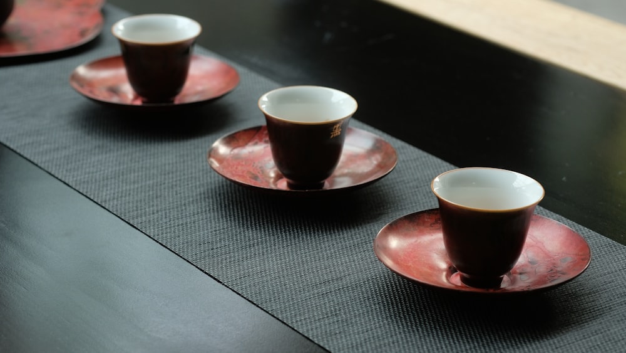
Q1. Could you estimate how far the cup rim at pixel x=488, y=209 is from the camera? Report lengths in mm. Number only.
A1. 614

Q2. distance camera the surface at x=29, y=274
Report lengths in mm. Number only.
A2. 661

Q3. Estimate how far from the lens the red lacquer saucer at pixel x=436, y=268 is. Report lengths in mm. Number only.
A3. 653

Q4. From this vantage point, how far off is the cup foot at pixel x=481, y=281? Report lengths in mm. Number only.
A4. 636

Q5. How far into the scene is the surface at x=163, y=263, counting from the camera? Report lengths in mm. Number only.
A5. 677

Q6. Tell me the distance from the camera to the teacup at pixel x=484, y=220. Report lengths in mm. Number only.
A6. 614

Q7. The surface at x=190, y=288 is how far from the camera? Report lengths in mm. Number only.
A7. 652

